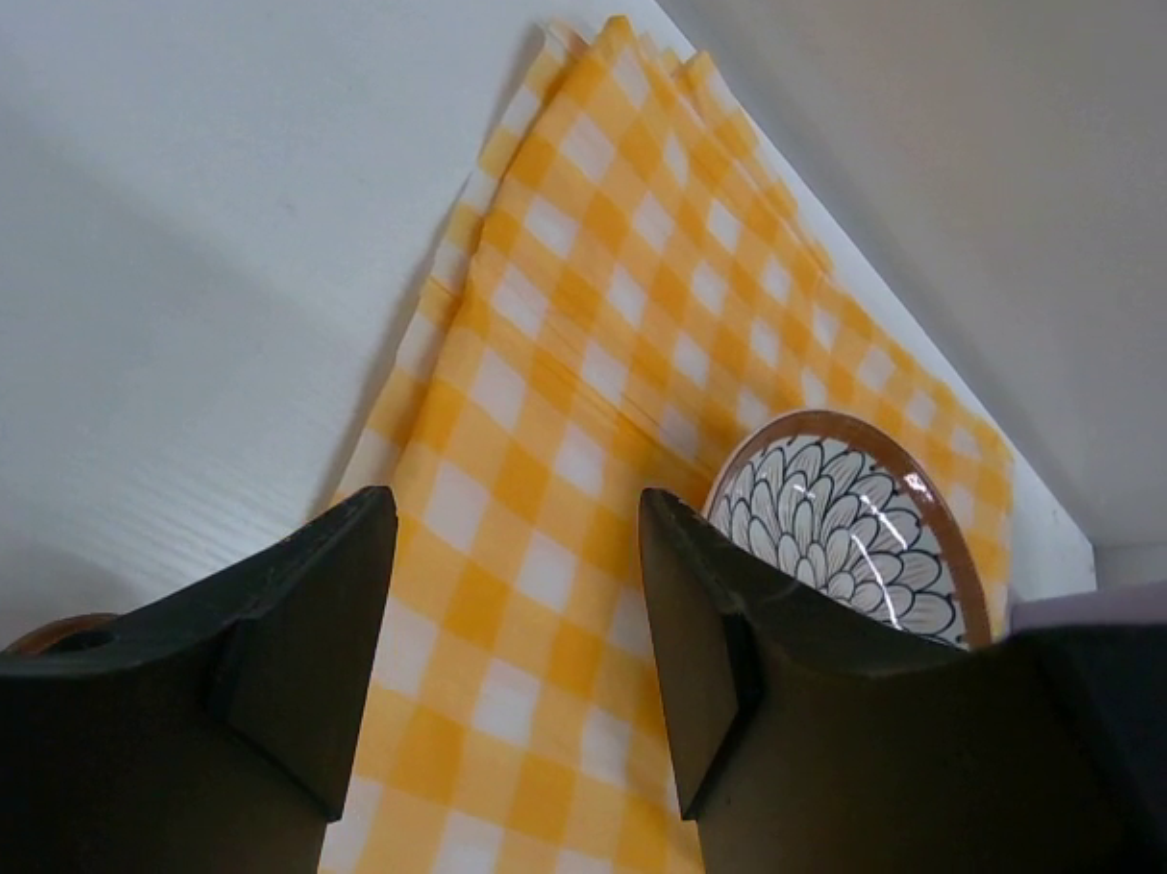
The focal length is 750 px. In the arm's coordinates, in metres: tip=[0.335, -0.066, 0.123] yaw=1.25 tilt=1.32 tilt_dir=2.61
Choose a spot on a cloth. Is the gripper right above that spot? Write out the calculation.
Cloth: at (571, 394)
Spot straight below the gripper: (301, 576)
Error right in the picture ≈ 0.102 m
Error up in the picture ≈ 0.086 m
Picture right, in the arm's axes = (cos(yaw), sin(yaw)) = (cos(1.25), sin(1.25)) = (0.315, 0.949)
Picture up, in the arm's axes = (-sin(yaw), cos(yaw)) = (-0.949, 0.315)
Move = error right × picture right + error up × picture up = 0.102 × (0.315, 0.949) + 0.086 × (-0.949, 0.315) = (-0.049, 0.124) m
New position = tip + move = (0.335, -0.066) + (-0.049, 0.124) = (0.286, 0.058) m
Distance to move = √((-0.049)² + 0.124²) = 0.133 m
Lined up (within 0.02 m)? 0.133 ≥ 0.02, so no
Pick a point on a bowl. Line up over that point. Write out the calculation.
Bowl: at (850, 517)
Spot straight below the gripper: (301, 576)
Error right in the picture ≈ 0.291 m
Error up in the picture ≈ 0.059 m
Picture right, in the arm's axes = (cos(yaw), sin(yaw)) = (cos(1.25), sin(1.25)) = (0.315, 0.949)
Picture up, in the arm's axes = (-sin(yaw), cos(yaw)) = (-0.949, 0.315)
Move = error right × picture right + error up × picture up = 0.291 × (0.315, 0.949) + 0.059 × (-0.949, 0.315) = (0.036, 0.295) m
New position = tip + move = (0.335, -0.066) + (0.036, 0.295) = (0.371, 0.229) m
Distance to move = √(0.036² + 0.295²) = 0.297 m
Lined up before moving (within 0.02 m)? 0.297 ≥ 0.02, so no
